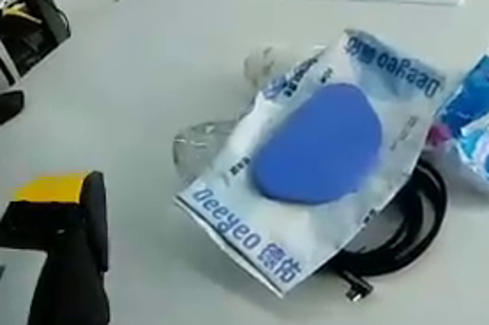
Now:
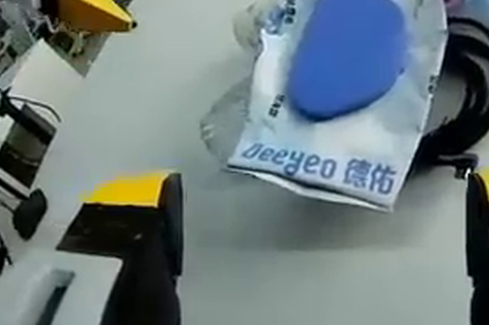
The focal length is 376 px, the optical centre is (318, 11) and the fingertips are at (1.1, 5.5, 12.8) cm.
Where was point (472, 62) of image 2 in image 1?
[419, 204]
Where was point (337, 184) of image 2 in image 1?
[252, 257]
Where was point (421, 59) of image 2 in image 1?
[374, 189]
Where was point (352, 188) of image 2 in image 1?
[261, 265]
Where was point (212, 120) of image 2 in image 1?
[189, 137]
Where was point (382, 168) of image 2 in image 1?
[292, 262]
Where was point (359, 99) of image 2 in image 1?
[305, 197]
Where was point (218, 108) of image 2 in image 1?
[198, 129]
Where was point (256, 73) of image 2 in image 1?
[238, 127]
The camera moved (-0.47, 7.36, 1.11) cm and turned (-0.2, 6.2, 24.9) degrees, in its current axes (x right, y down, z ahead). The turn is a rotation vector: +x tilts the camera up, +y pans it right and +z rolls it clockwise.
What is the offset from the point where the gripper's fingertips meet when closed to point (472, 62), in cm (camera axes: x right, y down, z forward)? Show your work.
In image 1: (419, 204)
Lens distortion: too large to triangulate
Estimated depth: about 25.8 cm
Right of the camera: about 11.3 cm
Down from the camera: about 3.7 cm
Offset = (right, down, depth) - fingertips = (11.3, 3.7, 25.8) - (1.1, 5.5, 12.8) = (10.2, -1.8, 13.0) cm
Would the fingertips close on that exact spot? no
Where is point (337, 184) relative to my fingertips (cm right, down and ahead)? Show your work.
In image 1: (252, 257)
Lens distortion: too large to triangulate
Estimated depth: about 19.9 cm
Right of the camera: about 1.1 cm
Down from the camera: about 9.9 cm
Offset = (right, down, depth) - fingertips = (1.1, 9.9, 19.9) - (1.1, 5.5, 12.8) = (0.0, 4.4, 7.1) cm
Would the fingertips close on that exact spot? no
